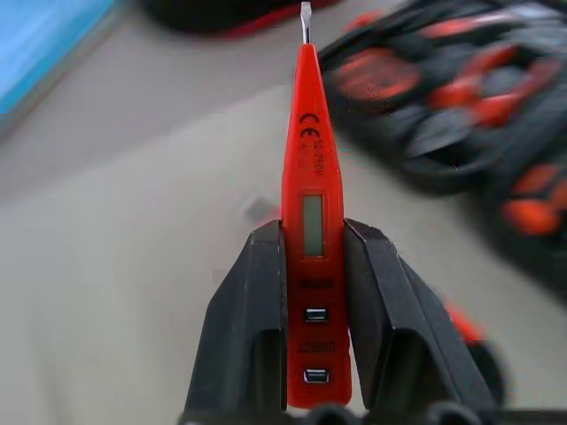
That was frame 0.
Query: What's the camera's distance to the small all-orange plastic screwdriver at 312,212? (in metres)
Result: 0.088 m
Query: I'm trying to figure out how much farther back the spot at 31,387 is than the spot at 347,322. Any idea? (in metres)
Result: 0.058 m
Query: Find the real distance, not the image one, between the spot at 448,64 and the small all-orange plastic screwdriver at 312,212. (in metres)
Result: 0.202 m
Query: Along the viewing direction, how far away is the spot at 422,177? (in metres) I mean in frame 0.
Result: 0.197 m
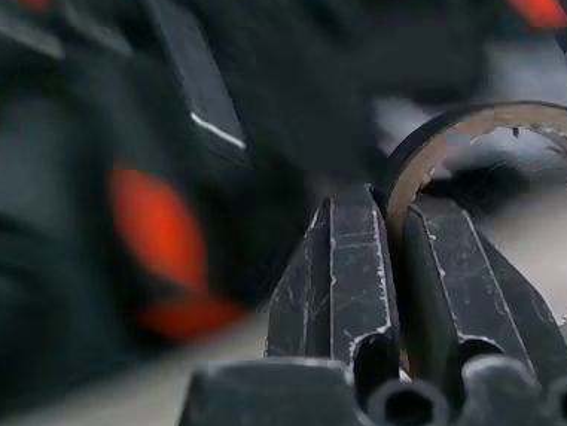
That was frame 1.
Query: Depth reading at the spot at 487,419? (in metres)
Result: 0.048 m
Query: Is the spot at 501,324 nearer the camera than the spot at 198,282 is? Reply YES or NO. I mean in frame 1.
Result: YES
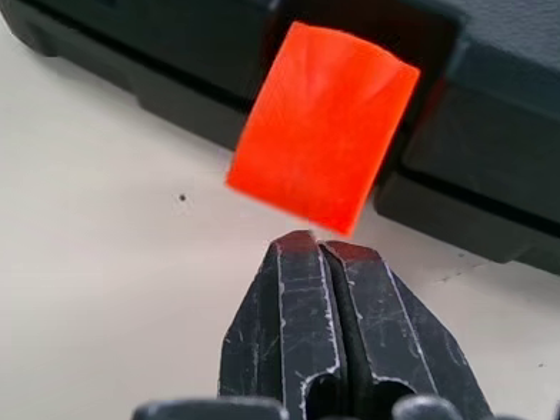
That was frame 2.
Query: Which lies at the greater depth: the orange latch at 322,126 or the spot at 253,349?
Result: The orange latch at 322,126
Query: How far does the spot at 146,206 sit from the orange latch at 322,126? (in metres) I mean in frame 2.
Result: 0.070 m
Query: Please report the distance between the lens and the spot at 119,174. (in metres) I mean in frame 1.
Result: 0.175 m
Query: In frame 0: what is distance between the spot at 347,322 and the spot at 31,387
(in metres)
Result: 0.141 m
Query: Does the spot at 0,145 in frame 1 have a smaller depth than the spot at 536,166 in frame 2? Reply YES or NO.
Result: NO
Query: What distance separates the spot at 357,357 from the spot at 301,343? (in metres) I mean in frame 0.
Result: 0.016 m
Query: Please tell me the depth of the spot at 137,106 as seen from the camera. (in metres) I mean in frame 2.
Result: 0.175 m
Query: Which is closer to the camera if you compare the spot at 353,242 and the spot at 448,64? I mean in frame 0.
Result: The spot at 353,242
